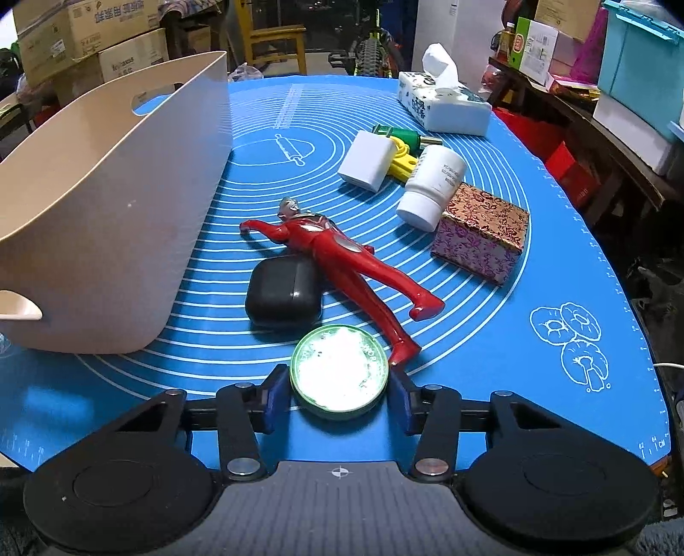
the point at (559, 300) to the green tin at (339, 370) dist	7.1in
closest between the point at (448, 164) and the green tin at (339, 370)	the green tin at (339, 370)
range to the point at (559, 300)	8.1in
